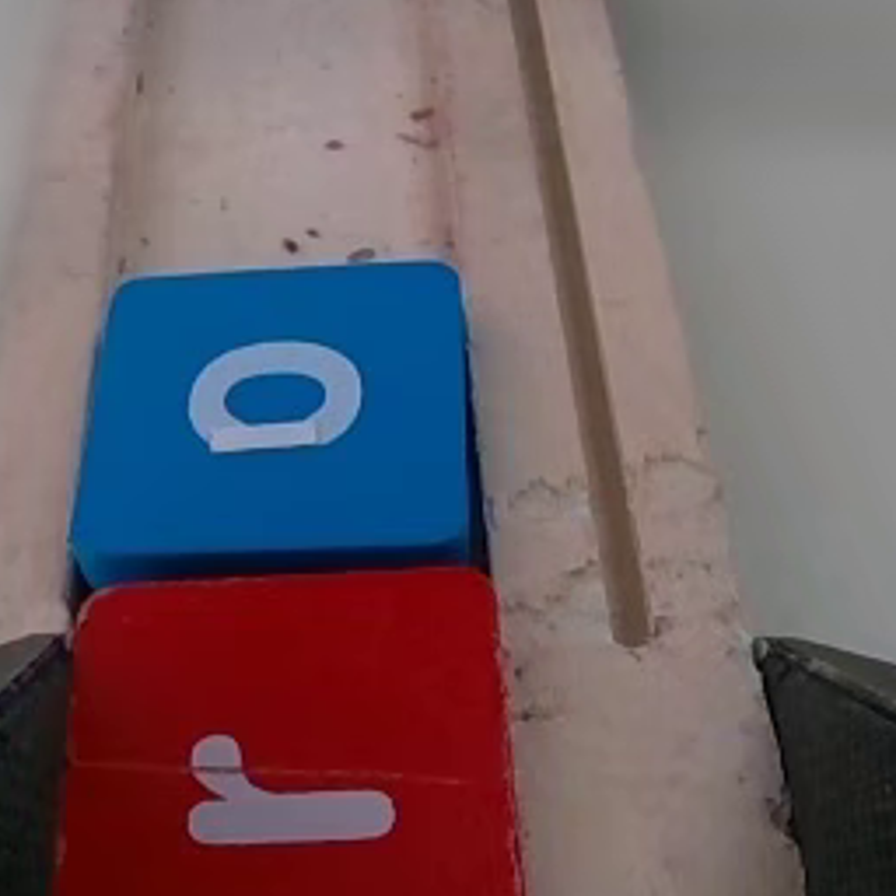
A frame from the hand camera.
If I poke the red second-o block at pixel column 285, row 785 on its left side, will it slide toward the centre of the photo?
yes
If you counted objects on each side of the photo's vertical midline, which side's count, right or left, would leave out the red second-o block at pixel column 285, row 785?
right
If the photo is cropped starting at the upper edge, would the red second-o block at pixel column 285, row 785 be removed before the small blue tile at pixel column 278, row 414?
no
